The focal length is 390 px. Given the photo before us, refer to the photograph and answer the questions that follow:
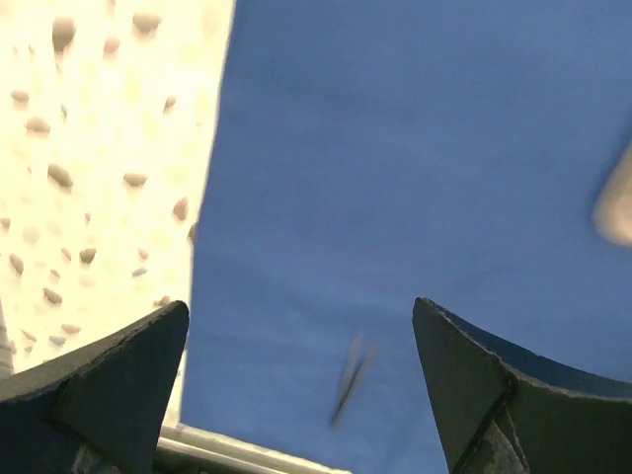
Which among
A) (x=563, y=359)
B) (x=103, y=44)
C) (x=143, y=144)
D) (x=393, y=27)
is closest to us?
(x=393, y=27)

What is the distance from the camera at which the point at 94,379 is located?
0.084 meters

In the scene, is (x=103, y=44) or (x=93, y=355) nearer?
(x=93, y=355)

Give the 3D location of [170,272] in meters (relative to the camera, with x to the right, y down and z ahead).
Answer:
(-0.128, 0.027, 0.324)

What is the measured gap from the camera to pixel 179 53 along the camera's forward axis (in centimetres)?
24.1

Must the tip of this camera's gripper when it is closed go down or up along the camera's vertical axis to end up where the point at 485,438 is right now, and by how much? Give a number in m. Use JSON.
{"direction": "down", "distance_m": 0.021}

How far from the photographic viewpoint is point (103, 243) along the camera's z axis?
318 mm

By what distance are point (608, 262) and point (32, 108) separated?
1.375 feet

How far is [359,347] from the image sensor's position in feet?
1.067

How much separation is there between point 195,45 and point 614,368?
387 millimetres

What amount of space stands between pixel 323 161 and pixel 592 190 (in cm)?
17.3

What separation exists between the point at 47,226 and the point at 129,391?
28.6 cm

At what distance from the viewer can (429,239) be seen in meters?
0.272

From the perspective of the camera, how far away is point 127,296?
0.342 m

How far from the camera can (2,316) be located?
37.6 cm

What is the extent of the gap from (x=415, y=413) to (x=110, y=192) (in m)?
0.325

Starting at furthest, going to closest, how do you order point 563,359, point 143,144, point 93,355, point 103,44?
point 563,359, point 143,144, point 103,44, point 93,355

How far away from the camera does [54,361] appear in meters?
0.090

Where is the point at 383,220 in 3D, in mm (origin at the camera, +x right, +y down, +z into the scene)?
(43, -14, 270)

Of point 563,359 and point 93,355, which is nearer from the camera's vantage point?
point 93,355

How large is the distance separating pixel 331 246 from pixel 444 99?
0.408 ft

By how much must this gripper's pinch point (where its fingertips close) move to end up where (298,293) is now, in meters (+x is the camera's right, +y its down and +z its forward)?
(-0.011, 0.018, 0.160)

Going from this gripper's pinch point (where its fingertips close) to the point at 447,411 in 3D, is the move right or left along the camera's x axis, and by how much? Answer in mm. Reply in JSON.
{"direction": "right", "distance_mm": 45}

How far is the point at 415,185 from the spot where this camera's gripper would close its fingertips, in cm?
14.2

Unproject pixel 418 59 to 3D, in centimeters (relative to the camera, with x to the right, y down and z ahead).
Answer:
(5.5, -10.5, 22.2)

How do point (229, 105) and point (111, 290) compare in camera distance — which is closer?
point (229, 105)

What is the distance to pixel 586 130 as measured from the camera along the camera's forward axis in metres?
0.227
